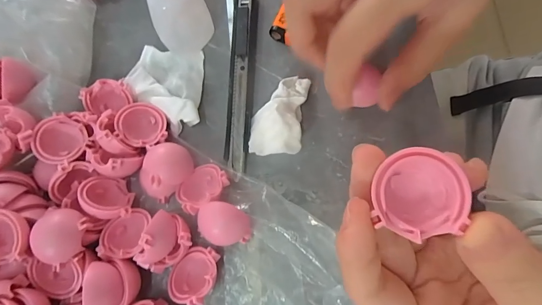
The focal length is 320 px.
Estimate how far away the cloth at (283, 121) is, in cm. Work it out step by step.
Opposite edges: (284, 78), (273, 154)
True size ≈ 4.8 cm
Size in pixels = √((284 - 273)² + (154 - 78)²) = 77 px
Distance = focal length × true size / size in pixels = 320 × 4.8 / 77 = 19.9 cm
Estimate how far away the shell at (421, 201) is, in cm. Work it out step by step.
Opposite edges: (370, 195), (472, 195)
True size ≈ 3.4 cm
Size in pixels = 472 - 370 = 102 px
Distance = focal length × true size / size in pixels = 320 × 3.4 / 102 = 10.7 cm
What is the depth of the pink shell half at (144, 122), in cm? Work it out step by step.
Opposite edges: (114, 125), (167, 125)
True size ≈ 3.4 cm
Size in pixels = 167 - 114 = 53 px
Distance = focal length × true size / size in pixels = 320 × 3.4 / 53 = 20.5 cm
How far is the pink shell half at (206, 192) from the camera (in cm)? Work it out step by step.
Opposite edges: (220, 168), (183, 210)
True size ≈ 3.3 cm
Size in pixels = √((220 - 183)² + (210 - 168)²) = 56 px
Distance = focal length × true size / size in pixels = 320 × 3.3 / 56 = 18.9 cm
